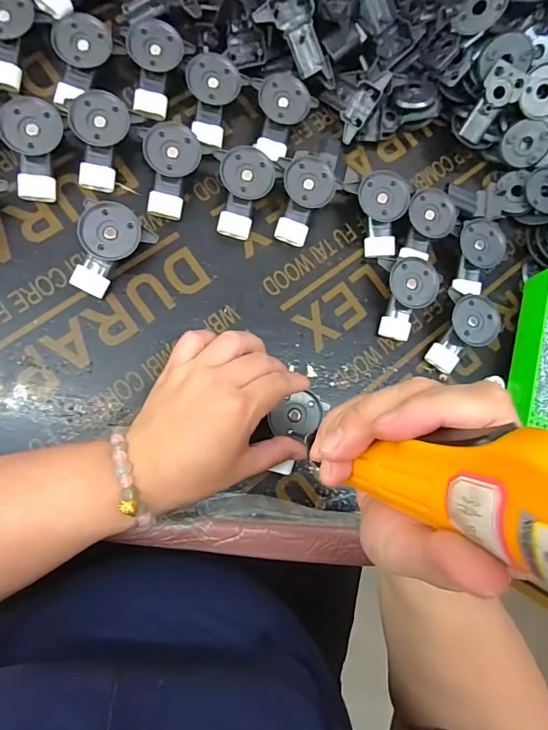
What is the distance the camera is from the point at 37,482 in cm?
25.1

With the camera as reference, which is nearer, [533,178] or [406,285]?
[406,285]

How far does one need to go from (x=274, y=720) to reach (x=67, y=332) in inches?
11.06

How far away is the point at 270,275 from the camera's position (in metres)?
0.37

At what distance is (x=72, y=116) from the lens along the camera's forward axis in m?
0.32

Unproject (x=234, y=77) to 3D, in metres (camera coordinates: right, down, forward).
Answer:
(-0.032, -0.235, 0.358)

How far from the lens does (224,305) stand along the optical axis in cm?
35.6

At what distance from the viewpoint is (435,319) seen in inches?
15.56

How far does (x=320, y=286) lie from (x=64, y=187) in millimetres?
221

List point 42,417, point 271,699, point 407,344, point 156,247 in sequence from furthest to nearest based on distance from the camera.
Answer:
point 407,344
point 156,247
point 42,417
point 271,699

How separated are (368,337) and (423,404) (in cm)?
21.3

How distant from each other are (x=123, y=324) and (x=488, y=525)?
284mm

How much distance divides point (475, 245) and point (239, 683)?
1.235ft

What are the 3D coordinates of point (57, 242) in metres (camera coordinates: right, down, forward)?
(-0.169, -0.095, 0.333)

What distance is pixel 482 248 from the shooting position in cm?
38.9

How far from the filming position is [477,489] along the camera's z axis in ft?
0.46

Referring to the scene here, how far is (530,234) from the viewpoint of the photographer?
0.42 m

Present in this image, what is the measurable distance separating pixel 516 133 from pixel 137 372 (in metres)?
0.40

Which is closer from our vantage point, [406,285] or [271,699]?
[271,699]

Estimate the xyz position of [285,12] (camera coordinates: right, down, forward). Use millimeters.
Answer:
(9, -285, 357)

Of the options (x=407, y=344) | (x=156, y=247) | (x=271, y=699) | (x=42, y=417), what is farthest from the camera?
(x=407, y=344)

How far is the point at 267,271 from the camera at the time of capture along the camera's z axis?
0.37m
